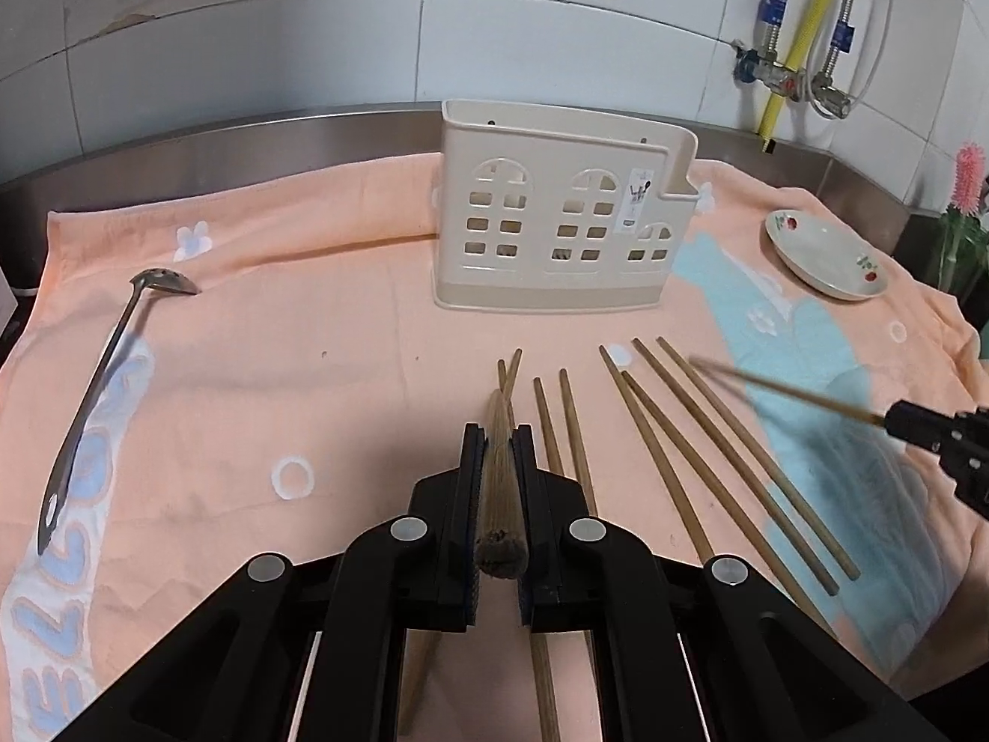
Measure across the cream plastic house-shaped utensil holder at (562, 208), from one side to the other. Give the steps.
True size ≈ 15.6 cm
Edges: (562, 311), (572, 108)
Size in pixels = sqrt((572 - 562)^2 + (311 - 108)^2) = 203 px
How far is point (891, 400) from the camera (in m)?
0.318
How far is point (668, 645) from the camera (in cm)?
4.7
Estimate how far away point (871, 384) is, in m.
0.330
